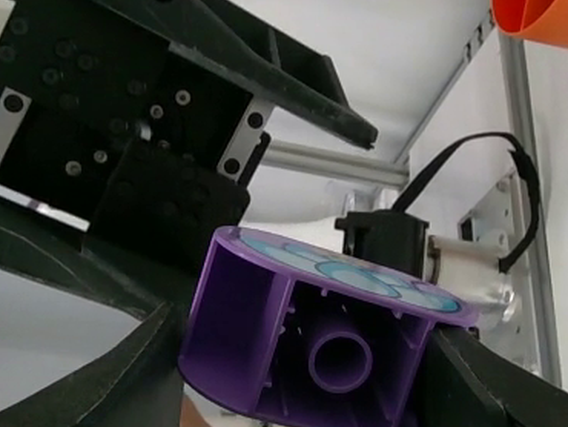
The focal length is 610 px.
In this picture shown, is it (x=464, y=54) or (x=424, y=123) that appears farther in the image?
(x=424, y=123)

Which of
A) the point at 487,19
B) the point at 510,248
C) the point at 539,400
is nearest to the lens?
the point at 539,400

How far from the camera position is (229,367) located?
12.6cm

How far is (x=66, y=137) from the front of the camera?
218 mm

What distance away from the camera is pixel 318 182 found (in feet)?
3.299

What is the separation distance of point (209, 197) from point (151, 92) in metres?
0.042

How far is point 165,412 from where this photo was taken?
4.29 inches

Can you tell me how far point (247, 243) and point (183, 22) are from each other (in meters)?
0.086

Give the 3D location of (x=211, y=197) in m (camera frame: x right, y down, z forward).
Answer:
(-0.027, -0.006, 0.225)

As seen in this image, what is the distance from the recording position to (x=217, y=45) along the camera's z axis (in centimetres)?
17.8

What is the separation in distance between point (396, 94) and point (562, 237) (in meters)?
0.441

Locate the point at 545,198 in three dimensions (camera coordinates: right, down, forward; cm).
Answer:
(23.7, -1.3, 53.4)

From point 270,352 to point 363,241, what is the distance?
1.384 ft

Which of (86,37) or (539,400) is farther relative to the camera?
(86,37)

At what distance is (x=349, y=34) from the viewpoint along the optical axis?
2.621 ft

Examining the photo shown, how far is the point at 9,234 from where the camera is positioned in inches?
7.80

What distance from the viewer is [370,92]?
2.914 feet

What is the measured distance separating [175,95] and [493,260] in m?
0.413

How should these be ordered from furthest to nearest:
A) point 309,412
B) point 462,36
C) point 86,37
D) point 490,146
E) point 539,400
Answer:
point 462,36 > point 490,146 > point 86,37 > point 309,412 > point 539,400

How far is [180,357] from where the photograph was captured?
12.3 cm

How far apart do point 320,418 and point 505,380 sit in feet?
0.156

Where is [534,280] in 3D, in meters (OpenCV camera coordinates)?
(0.223, 0.059, 0.523)

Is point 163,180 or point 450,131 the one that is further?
point 450,131
